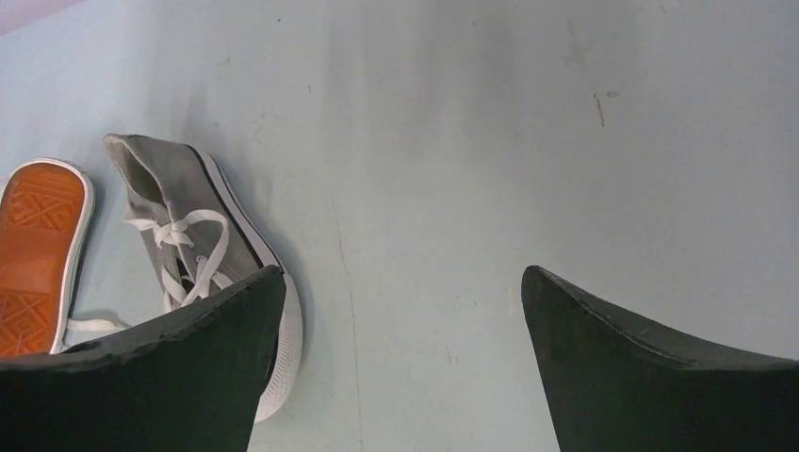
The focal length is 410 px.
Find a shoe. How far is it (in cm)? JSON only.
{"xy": [209, 250], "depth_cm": 28.8}
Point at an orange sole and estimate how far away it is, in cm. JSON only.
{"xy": [45, 192], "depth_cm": 37.1}
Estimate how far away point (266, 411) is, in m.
0.28
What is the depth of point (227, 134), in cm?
38.7
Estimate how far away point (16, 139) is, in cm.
50.8
